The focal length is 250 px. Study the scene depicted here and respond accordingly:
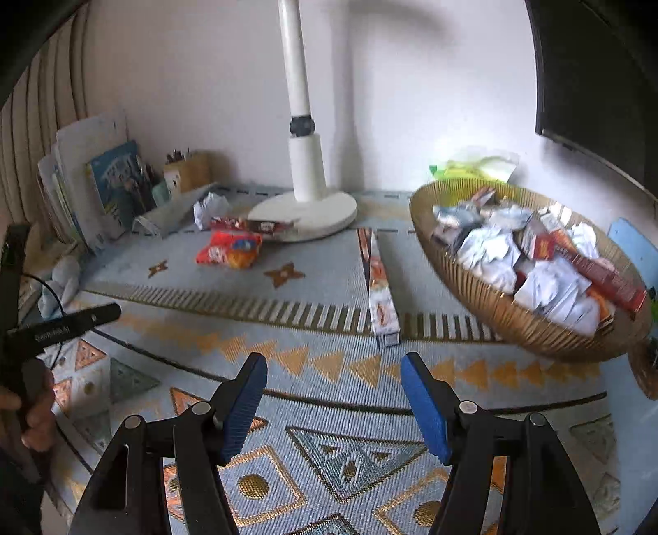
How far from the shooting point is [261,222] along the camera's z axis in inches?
11.58

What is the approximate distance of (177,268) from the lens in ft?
0.917

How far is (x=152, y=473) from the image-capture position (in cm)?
4.8

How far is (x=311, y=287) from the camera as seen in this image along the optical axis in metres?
0.234

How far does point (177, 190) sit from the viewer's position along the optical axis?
39.2 cm

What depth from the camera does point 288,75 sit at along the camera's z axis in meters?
0.245

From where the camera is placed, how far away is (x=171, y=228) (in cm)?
38.9

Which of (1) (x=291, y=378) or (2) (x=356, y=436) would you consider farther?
(1) (x=291, y=378)

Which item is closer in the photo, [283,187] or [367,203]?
[367,203]

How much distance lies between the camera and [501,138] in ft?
1.068

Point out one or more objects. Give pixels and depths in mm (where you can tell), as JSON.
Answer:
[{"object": "woven basket", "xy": [510, 317]}, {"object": "white lamp", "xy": [306, 206], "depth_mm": 351}, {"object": "red snack bag", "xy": [228, 253], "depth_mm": 269}, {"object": "crumpled paper ball", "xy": [210, 208], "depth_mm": 372}, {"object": "long red box", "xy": [381, 284], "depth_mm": 204}]

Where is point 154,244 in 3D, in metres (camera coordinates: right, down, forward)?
(-0.292, -0.074, 0.346)

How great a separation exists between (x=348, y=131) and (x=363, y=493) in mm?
460

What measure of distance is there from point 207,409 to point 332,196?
351 mm

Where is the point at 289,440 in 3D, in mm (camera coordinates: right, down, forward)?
(-24, 89, 130)

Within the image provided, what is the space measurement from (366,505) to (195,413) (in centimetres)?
10.1

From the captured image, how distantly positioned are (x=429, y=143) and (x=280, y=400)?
442mm

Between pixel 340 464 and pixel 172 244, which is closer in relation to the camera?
pixel 340 464
